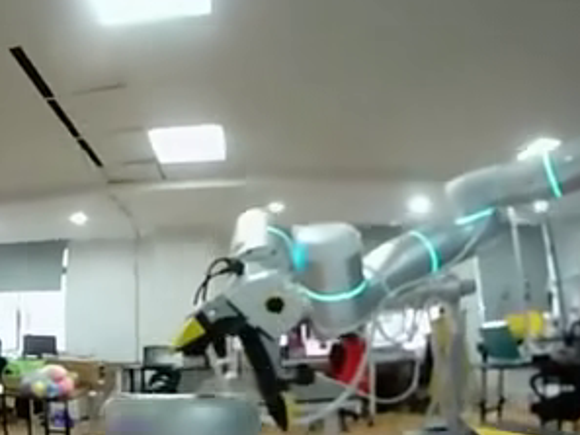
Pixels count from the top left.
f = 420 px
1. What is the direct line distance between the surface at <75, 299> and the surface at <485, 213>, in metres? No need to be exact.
It comes to 4.90 metres.
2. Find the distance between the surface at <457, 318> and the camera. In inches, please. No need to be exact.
The depth is 85 inches.
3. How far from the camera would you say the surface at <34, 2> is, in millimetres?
1632 millimetres.
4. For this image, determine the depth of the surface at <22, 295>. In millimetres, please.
Roughly 4415 millimetres from the viewpoint.
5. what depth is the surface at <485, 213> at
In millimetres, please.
Approximately 750 millimetres.
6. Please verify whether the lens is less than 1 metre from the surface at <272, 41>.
no
